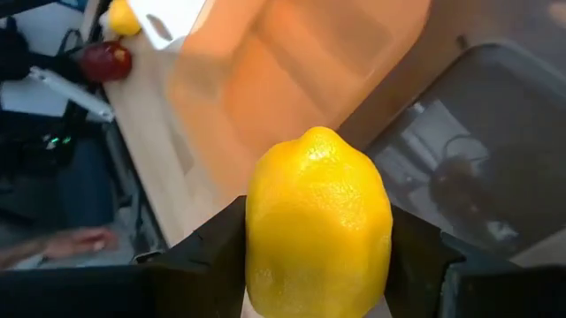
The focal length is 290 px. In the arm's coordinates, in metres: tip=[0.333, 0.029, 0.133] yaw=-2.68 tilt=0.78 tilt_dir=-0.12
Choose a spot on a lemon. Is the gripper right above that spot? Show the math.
Lemon: pixel (319, 220)
Going straight down, the gripper lands at: (419, 190)
Offset right in the image: about 0.019 m (measured parallel to the ground, though from here the point appears left of the landing spot)
Offset up in the image: about 0.002 m
Image right, in the arm's axes = (cos(yaw), sin(yaw)) = (cos(-2.68), sin(-2.68)) = (-0.895, -0.445)
Image up, in the arm's axes = (-sin(yaw), cos(yaw)) = (0.445, -0.895)
Move = offset right * image right + offset up * image up = 0.019 * (-0.895, -0.445) + 0.002 * (0.445, -0.895) = (-0.016, -0.010) m
Goal = tip + move = (0.333, 0.029) + (-0.016, -0.010) = (0.317, 0.019) m
Distance to move = sqrt((-0.016)^2 + (-0.010)^2) = 0.019 m
Lined up (within 0.02 m)? 0.019 < 0.02, so yes
